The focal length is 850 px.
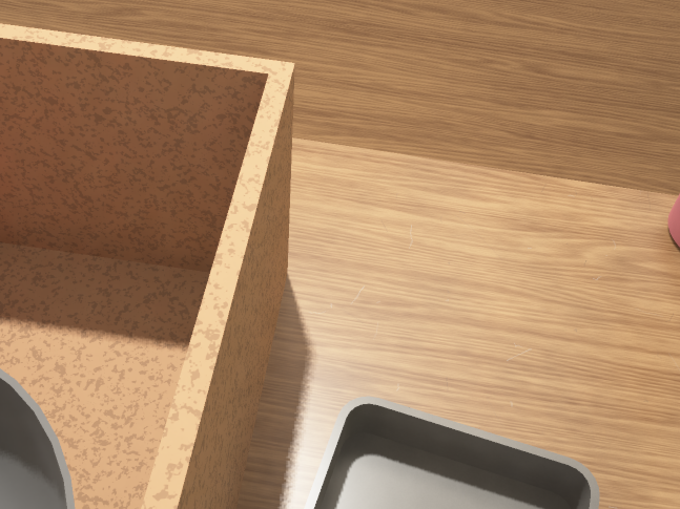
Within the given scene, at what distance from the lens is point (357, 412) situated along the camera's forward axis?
0.464 meters

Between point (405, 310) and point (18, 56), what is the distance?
27.3 centimetres

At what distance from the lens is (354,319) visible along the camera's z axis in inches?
21.19

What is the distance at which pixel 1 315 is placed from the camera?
51.8cm

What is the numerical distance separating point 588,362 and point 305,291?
0.184m

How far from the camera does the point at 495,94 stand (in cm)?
194.0

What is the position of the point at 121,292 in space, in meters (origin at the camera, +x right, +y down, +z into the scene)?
(-0.138, 0.024, 0.536)

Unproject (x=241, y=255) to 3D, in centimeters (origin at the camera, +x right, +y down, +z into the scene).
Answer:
(-4.0, 0.0, 34.5)

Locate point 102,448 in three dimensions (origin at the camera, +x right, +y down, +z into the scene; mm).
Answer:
(-131, 107, 466)

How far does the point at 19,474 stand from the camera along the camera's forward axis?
370 mm

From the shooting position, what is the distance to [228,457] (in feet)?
1.274

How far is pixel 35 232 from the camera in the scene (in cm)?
54.2

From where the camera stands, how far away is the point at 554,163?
1805 millimetres

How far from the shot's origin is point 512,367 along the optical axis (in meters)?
0.523
